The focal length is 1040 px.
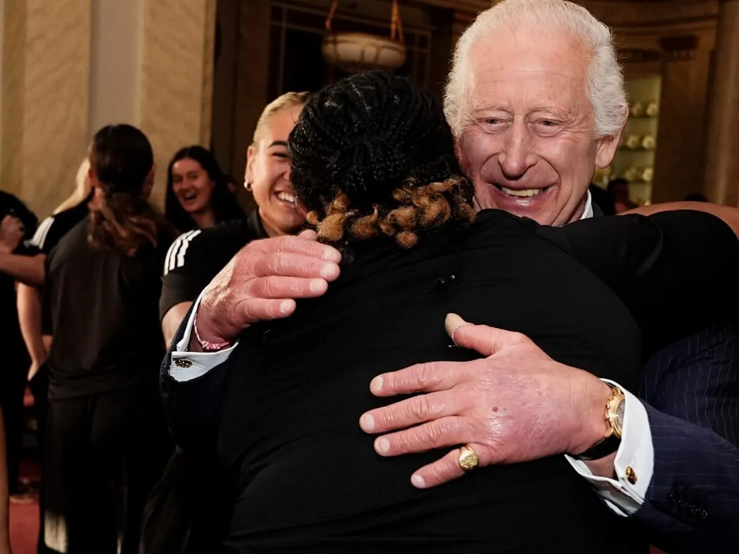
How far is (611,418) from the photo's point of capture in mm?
1216

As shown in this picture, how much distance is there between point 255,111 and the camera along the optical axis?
40.3ft

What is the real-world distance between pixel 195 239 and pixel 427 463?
180cm

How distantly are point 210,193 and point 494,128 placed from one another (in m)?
3.45

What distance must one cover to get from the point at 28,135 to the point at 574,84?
4675 millimetres

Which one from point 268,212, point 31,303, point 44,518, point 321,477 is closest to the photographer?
point 321,477

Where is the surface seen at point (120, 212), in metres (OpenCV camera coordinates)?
(-0.85, -0.22, 3.54)

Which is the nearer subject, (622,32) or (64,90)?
(64,90)

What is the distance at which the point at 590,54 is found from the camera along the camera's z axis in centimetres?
174

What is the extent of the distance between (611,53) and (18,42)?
4.73 m

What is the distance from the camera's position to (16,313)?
16.0 ft

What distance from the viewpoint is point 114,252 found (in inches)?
138

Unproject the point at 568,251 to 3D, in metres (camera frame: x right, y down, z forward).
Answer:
(0.24, -0.03, 1.26)

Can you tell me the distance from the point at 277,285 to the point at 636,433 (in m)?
0.46

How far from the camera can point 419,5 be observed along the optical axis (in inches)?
515

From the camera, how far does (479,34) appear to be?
1779 mm

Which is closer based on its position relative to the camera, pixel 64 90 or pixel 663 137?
pixel 64 90

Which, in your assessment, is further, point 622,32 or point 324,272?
point 622,32

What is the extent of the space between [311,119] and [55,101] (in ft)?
16.2

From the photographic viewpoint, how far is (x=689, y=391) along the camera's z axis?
1487mm

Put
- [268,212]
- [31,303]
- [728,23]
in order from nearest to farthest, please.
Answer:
[268,212] → [31,303] → [728,23]

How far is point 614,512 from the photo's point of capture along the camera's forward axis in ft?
4.14

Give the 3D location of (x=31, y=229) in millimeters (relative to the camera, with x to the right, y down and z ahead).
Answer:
(-1547, -219, 4780)
